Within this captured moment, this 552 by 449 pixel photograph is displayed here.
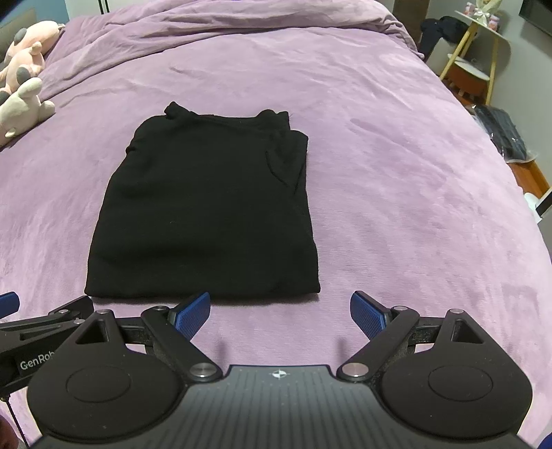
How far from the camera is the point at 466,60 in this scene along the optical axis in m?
1.229

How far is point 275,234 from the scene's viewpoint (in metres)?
0.216

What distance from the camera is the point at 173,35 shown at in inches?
22.66

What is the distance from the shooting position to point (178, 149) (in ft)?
0.947

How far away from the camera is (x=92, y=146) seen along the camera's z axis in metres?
0.340

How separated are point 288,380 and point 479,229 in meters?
0.294

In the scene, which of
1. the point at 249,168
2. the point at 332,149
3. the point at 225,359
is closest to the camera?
the point at 225,359

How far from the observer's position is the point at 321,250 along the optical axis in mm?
230

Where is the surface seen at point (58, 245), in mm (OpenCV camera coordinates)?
(-280, 15, 236)

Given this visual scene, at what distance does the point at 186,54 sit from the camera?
20.76 inches

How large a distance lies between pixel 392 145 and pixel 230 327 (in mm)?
300

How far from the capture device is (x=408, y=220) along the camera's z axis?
9.56 inches

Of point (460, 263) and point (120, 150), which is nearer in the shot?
point (460, 263)

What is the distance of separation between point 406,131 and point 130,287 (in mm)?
406

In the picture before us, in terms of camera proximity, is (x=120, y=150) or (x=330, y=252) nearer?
(x=330, y=252)

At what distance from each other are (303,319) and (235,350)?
0.194 feet

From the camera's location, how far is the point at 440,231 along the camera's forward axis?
0.232m

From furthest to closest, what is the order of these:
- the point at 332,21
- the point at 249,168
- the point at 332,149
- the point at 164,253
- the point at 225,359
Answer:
the point at 332,21
the point at 332,149
the point at 249,168
the point at 164,253
the point at 225,359

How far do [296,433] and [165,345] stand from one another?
0.047 metres

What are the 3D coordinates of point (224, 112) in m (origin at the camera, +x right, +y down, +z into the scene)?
(-0.085, -0.187, 0.360)

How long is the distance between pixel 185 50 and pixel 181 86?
258 mm

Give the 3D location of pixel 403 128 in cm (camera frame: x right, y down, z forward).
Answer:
(18.9, -15.9, 33.5)

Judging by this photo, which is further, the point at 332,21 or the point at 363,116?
the point at 332,21
